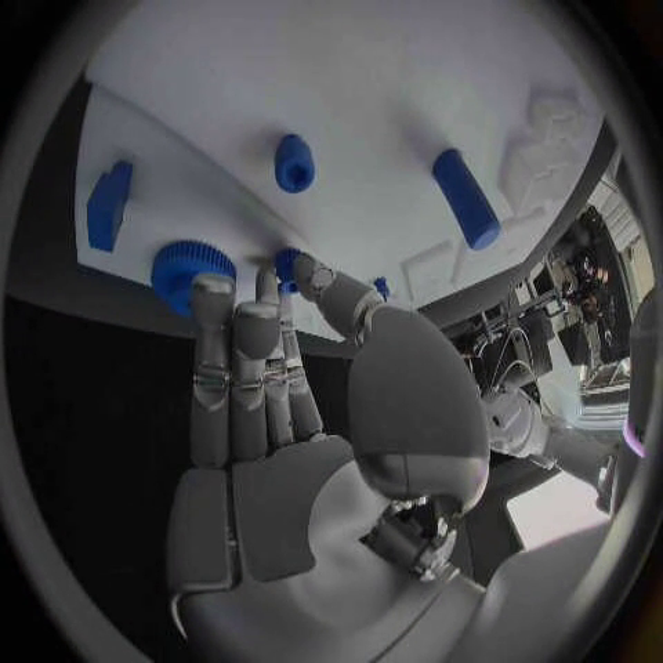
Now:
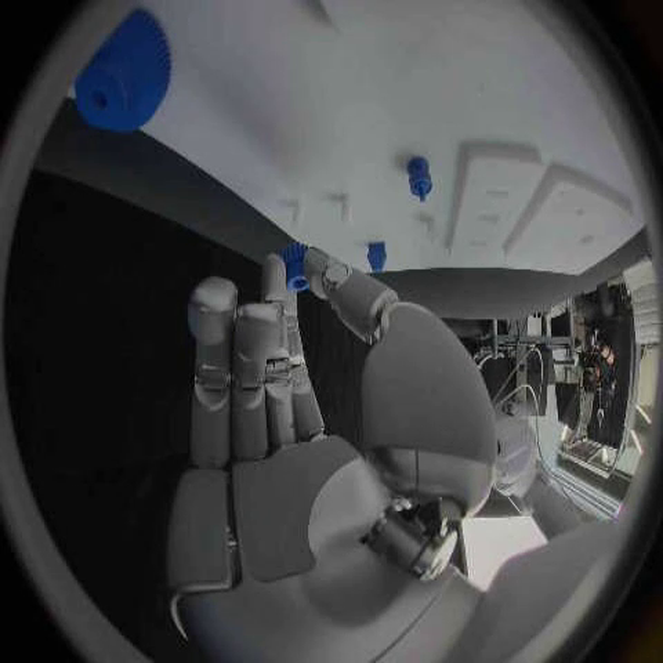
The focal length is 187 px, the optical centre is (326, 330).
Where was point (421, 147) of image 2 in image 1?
[380, 273]
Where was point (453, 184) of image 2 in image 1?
[403, 277]
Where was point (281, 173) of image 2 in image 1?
[299, 307]
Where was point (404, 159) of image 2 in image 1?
[371, 280]
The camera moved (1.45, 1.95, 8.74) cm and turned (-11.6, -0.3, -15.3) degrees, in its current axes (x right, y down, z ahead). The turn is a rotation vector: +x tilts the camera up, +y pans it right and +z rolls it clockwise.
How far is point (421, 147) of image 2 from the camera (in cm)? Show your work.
Same point in image 1: (380, 273)
Lens distortion: too large to triangulate
Depth by eye ≈ 7.8 cm
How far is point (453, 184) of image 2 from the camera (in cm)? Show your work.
Same point in image 1: (403, 277)
Lens distortion: too large to triangulate
Depth by eye ≈ 9.6 cm
